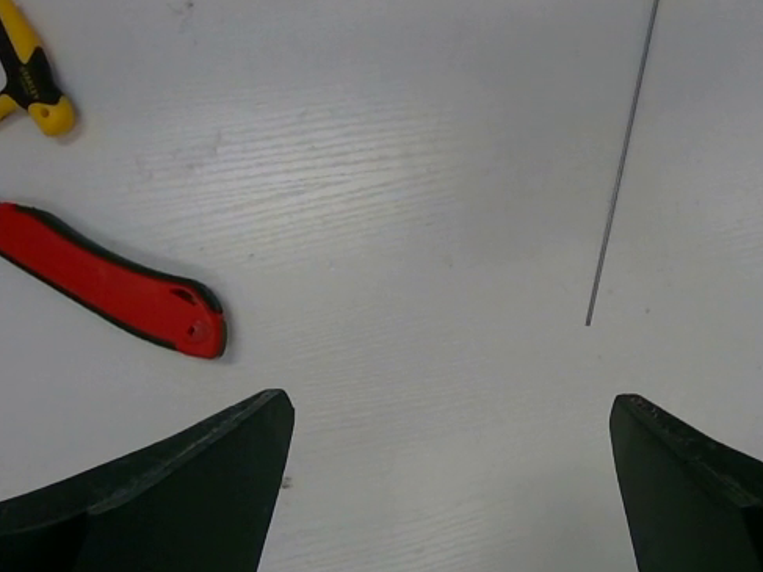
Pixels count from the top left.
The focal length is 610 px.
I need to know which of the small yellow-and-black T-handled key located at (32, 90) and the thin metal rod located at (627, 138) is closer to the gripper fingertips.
The thin metal rod is the closer one.
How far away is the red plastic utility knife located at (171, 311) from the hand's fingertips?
Roughly 23.2 cm.
